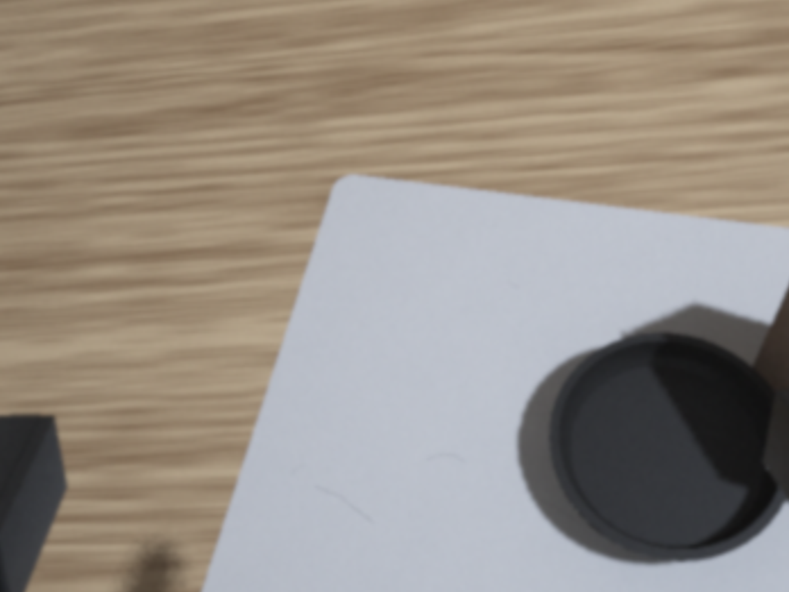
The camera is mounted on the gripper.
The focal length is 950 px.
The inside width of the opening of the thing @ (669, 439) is 90 mm.
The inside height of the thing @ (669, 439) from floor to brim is 16 mm.
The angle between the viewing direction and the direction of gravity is 29 deg.
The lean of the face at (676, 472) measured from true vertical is 90 deg.
